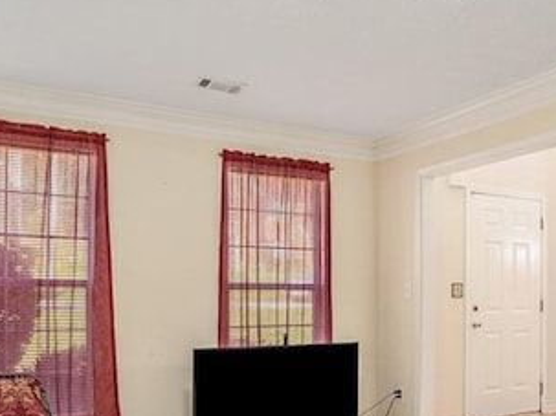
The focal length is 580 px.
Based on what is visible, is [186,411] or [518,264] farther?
[518,264]

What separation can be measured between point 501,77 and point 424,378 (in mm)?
2407

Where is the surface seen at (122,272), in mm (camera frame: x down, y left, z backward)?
(467, 1087, -4247)

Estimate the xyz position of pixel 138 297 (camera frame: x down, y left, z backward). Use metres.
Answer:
(0.66, 0.99, -4.28)

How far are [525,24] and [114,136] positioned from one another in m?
2.84

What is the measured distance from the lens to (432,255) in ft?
15.2

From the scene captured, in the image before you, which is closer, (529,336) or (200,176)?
(200,176)

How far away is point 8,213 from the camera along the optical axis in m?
3.98

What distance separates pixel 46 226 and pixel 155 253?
728 millimetres

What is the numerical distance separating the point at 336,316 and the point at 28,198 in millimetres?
2497

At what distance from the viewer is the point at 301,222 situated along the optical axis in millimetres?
4789

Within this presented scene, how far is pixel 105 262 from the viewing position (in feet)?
13.6

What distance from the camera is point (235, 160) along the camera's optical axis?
461 centimetres

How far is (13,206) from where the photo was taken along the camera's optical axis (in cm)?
400

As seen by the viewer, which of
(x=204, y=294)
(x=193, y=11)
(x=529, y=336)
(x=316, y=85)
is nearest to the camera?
(x=193, y=11)

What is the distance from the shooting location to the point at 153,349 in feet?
14.1

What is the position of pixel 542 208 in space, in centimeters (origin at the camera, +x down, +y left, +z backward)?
(0, -265, -560)

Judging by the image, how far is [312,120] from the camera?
15.0 ft

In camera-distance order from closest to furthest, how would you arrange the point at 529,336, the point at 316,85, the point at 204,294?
the point at 316,85 < the point at 204,294 < the point at 529,336

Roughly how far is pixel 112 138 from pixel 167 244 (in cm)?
84

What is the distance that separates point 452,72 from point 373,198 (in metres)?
1.92

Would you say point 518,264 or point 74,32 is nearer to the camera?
point 74,32

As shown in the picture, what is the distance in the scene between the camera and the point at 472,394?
16.5 feet
